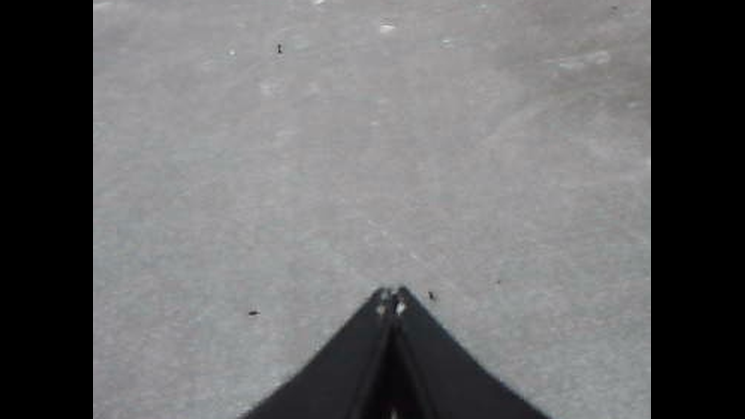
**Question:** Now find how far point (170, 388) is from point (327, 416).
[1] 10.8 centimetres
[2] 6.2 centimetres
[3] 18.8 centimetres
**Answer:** 3

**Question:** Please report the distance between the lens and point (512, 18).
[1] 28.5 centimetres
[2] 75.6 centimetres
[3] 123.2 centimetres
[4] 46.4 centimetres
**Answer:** 4

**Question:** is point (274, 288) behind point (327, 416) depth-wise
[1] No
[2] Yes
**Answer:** 2

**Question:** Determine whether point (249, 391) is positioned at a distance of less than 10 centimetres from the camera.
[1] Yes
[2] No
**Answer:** 2

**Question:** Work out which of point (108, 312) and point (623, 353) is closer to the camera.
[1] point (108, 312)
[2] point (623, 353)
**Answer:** 2

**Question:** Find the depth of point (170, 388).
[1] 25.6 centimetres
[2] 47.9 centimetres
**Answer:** 1

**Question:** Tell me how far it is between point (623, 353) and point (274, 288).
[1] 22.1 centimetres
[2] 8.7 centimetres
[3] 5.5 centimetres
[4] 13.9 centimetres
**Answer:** 4

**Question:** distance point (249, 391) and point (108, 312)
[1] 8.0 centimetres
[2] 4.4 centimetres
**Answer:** 1

